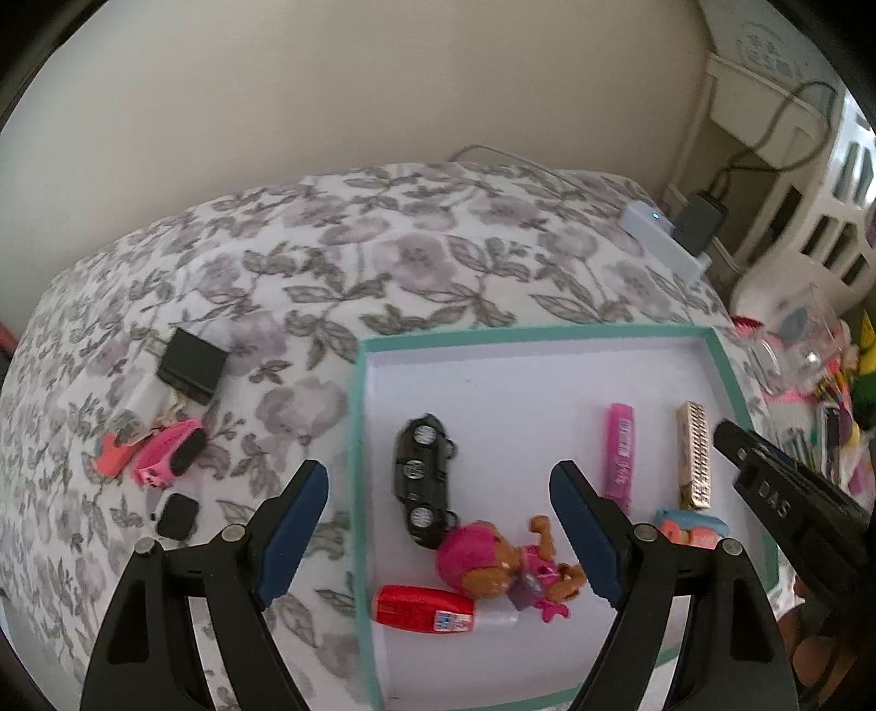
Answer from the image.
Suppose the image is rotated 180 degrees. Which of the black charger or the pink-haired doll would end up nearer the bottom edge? The black charger
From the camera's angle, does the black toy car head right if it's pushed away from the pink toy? Yes
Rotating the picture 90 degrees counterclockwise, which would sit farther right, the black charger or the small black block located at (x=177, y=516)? The small black block
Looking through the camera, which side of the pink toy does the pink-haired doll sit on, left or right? Right
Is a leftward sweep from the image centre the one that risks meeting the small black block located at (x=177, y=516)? Yes
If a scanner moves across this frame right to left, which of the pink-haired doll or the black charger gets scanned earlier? The pink-haired doll
